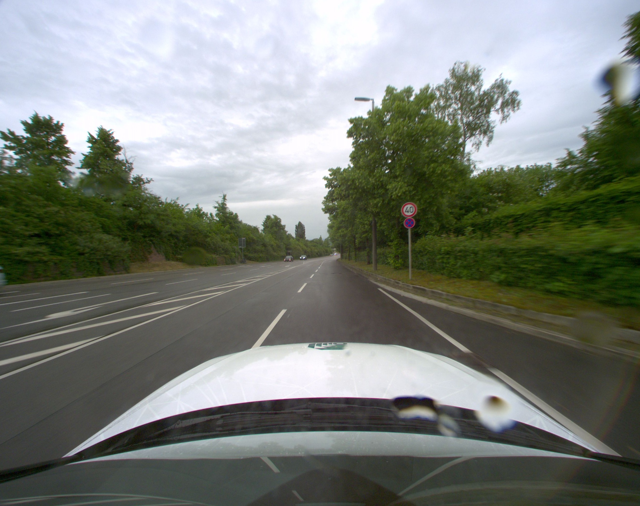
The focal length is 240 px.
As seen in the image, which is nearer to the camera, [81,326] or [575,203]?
[81,326]

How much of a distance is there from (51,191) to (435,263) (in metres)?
24.3

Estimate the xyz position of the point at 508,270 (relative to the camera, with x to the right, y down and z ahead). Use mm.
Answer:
(4543, 458, 5906)

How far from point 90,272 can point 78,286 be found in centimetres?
478

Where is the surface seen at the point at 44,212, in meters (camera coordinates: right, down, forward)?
(-17.17, -2.39, 14.70)

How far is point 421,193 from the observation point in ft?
35.9

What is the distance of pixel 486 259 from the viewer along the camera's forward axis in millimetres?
6738

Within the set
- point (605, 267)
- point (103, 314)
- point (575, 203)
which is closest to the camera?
point (605, 267)

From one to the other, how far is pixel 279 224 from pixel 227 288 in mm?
63935

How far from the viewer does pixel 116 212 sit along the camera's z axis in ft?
71.5

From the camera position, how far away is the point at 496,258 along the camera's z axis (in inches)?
247

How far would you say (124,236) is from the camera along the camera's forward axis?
69.8 ft

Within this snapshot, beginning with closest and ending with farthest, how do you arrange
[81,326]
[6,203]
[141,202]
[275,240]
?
[81,326]
[6,203]
[141,202]
[275,240]

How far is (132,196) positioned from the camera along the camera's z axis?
20.9 meters

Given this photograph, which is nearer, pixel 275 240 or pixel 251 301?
pixel 251 301

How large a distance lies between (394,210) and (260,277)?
33.2ft

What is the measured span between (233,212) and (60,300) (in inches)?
1582

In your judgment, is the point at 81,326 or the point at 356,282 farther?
the point at 356,282

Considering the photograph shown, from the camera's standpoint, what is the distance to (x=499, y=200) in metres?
15.5

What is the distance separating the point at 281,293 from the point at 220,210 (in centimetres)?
3760

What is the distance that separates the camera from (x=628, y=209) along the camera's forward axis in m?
6.39

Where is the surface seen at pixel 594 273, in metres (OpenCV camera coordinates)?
(4.64, 0.37, 4.12)

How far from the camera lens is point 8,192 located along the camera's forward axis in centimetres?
1282
